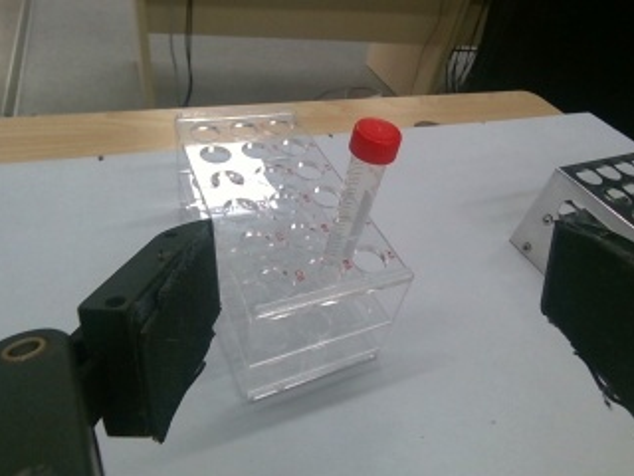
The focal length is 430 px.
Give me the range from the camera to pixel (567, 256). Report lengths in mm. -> Roughly 92 mm
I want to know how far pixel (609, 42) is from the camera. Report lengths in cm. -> Roughly 105 cm
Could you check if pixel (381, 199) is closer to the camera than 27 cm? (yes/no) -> No
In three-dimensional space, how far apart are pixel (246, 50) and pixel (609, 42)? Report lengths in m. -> Roughly 1.65 m
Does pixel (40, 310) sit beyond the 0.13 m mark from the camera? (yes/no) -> Yes
